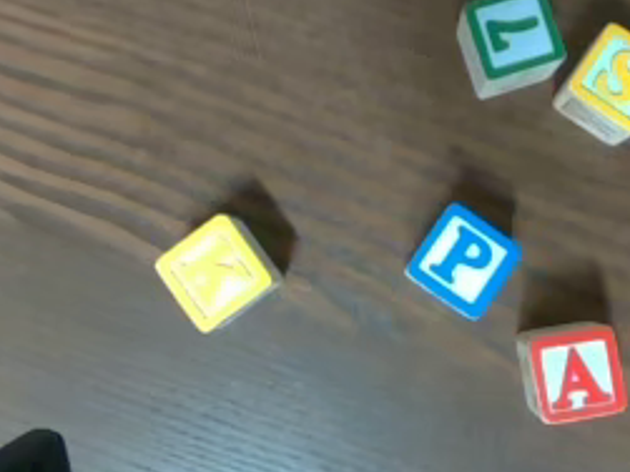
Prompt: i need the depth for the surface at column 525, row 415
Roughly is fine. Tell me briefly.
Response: Somewhere near 302 mm.

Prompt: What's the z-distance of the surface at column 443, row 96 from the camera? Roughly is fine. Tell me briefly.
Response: It's roughly 311 mm from the lens.

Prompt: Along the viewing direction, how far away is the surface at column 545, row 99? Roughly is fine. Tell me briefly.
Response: It's about 307 mm away.

